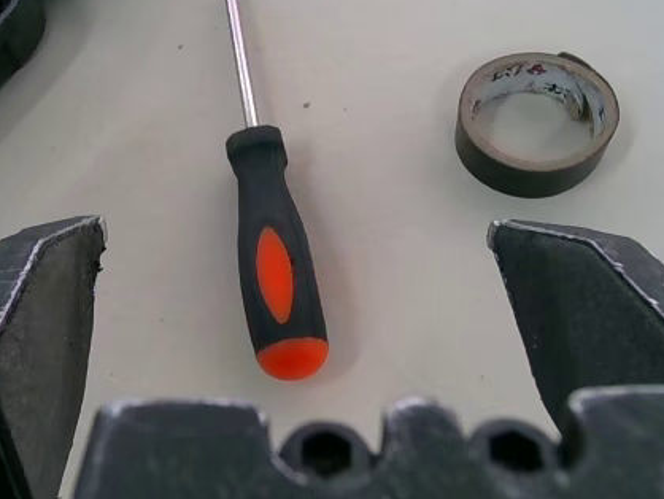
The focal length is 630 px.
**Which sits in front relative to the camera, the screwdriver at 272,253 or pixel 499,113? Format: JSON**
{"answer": "screwdriver at 272,253"}

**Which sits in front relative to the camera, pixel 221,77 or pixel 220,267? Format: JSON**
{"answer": "pixel 220,267"}

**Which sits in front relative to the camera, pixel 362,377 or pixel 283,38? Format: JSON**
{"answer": "pixel 362,377"}

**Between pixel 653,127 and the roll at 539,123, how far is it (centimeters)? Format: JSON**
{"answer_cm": 3.7}

